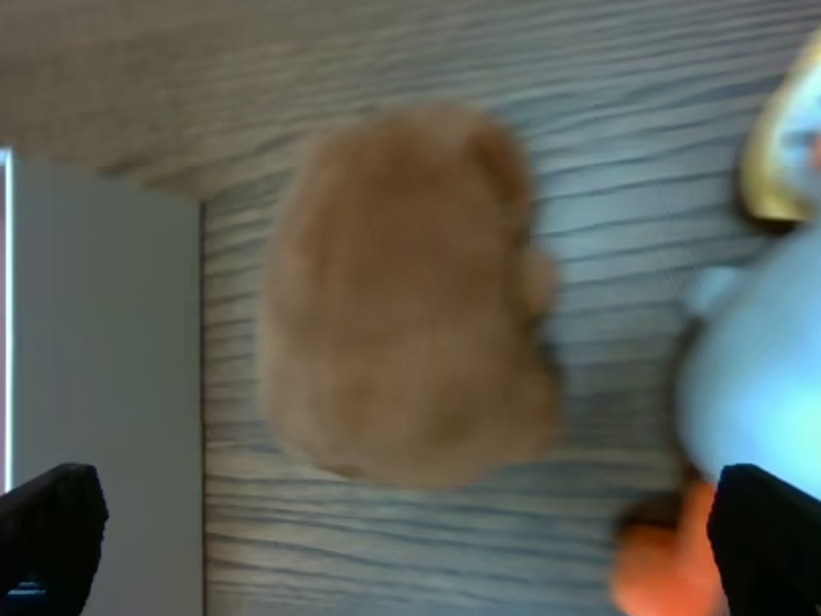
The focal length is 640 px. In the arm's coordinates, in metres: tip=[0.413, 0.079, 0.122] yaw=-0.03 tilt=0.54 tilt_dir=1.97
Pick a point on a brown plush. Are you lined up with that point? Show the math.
Brown plush: at (406, 377)
Spot straight below the gripper: (457, 428)
Offset right in the picture ≈ -0.010 m
Offset up in the picture ≈ 0.013 m
Picture right, in the arm's axes = (cos(yaw), sin(yaw)) = (cos(-0.03), sin(-0.03)) = (1.000, -0.030)
Picture up, in the arm's axes = (-sin(yaw), cos(yaw)) = (0.030, 1.000)
Move = offset right × picture right + offset up × picture up = -0.010 × (1.000, -0.030) + 0.013 × (0.030, 1.000) = (-0.010, 0.013) m
New position = tip + move = (0.413, 0.079) + (-0.010, 0.013) = (0.403, 0.092) m
Length of the move = √((-0.010)² + 0.013²) = 0.016 m
Lined up (within 0.02 m)? 0.016 < 0.02, so yes
